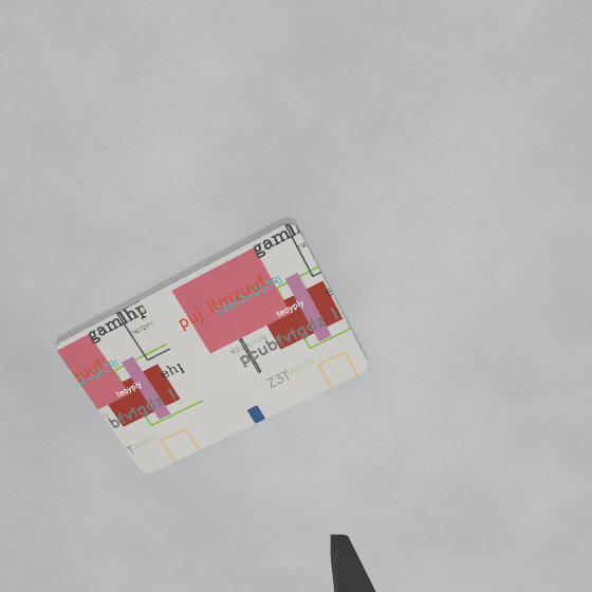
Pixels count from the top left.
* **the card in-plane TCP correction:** 9 mm to the right, 15 mm up
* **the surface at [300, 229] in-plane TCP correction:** 36 mm to the right, 54 mm up
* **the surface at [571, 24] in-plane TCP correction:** 109 mm to the right, 109 mm up
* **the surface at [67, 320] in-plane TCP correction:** 37 mm to the left, 25 mm up
